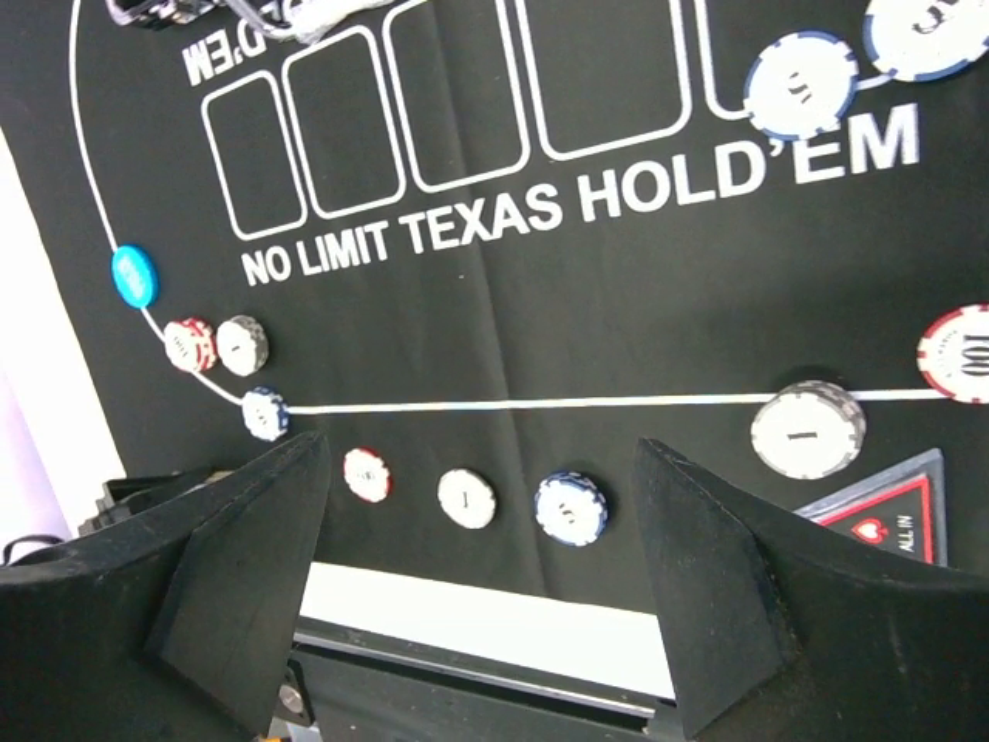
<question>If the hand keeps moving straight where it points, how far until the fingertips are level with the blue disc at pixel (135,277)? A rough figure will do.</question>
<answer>28 cm</answer>
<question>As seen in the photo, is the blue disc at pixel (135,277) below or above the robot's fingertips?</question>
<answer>Above</answer>
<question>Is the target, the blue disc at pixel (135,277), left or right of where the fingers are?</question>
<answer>Left</answer>
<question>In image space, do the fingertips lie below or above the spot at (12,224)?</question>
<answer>Below</answer>
